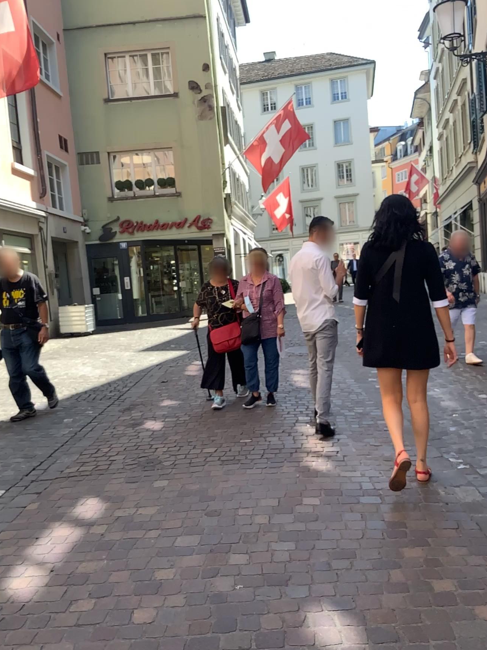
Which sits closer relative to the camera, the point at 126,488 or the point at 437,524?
the point at 437,524

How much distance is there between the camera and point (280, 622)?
224 cm

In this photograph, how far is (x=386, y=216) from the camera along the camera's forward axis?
3.44m

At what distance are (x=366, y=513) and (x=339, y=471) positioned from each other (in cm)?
67

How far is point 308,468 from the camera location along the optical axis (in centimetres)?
393

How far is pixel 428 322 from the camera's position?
11.4 ft

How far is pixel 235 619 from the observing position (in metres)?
2.28

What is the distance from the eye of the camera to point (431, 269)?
348 centimetres

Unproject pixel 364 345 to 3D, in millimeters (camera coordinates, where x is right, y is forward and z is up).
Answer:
(736, 3638, -122)

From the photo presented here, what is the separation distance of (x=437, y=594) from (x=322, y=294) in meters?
2.80

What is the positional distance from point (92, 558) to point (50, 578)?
0.71 feet

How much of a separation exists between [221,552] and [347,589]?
25.7 inches

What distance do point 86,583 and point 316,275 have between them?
297cm

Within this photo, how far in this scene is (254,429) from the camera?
4.98m

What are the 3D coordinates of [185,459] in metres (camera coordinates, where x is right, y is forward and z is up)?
(-0.42, 4.29, -0.97)

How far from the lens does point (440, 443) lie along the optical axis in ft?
14.2

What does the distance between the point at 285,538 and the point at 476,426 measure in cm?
227

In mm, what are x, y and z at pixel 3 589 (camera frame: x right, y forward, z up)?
(-1077, 2685, -1182)

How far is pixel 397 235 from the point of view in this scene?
11.2 feet
